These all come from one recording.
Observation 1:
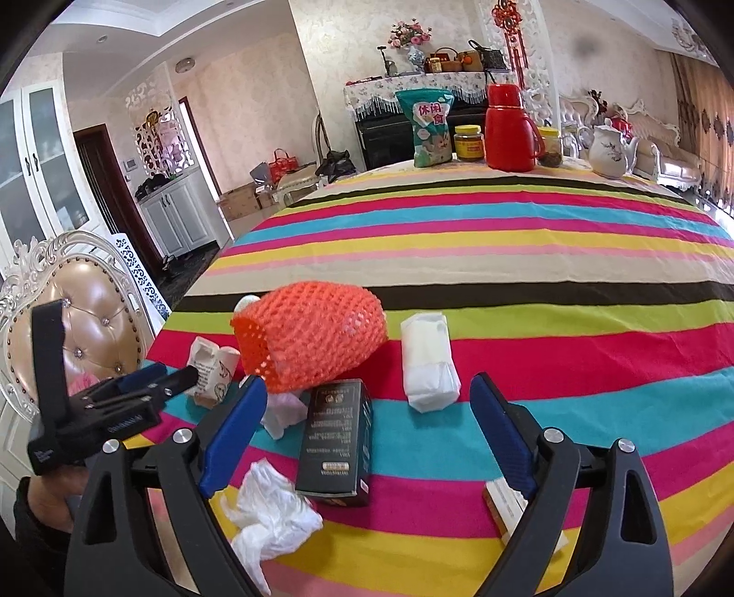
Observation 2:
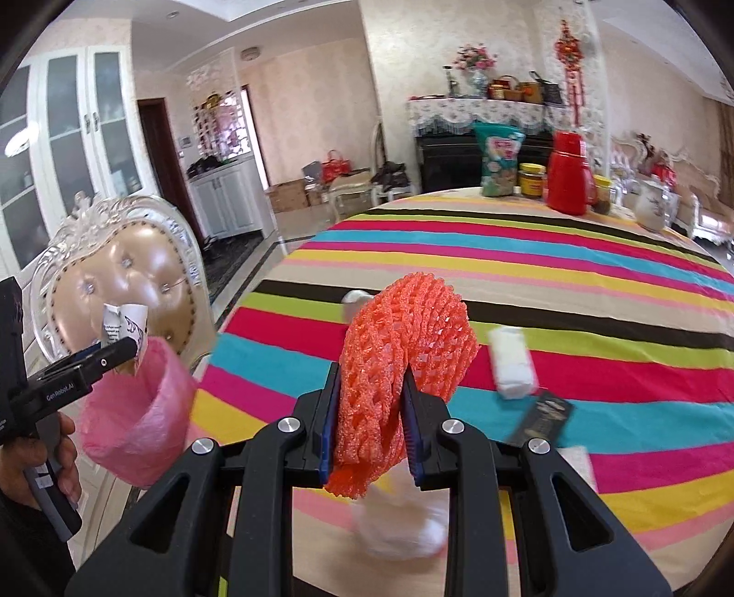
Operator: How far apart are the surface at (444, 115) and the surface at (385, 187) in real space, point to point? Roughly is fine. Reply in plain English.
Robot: 842 millimetres
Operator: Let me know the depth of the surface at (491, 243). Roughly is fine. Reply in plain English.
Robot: 526 millimetres from the camera.
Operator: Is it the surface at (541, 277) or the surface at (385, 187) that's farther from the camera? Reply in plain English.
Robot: The surface at (385, 187) sits farther back.
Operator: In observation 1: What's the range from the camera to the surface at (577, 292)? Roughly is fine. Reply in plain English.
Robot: Approximately 256 millimetres.
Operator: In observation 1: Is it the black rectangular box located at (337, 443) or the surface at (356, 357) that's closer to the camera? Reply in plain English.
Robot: It's the black rectangular box located at (337, 443).
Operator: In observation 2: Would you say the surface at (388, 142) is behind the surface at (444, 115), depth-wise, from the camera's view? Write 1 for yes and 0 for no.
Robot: 1
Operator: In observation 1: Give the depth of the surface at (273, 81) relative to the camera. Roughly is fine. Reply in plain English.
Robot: That's 2801 millimetres.
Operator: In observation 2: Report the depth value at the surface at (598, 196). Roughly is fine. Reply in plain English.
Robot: I'd say 584 millimetres.
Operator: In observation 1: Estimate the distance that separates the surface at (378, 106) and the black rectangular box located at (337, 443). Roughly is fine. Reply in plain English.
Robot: Somewhere around 2420 millimetres.
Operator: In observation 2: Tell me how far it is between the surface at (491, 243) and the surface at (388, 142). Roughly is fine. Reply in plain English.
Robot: That's roughly 2348 millimetres.
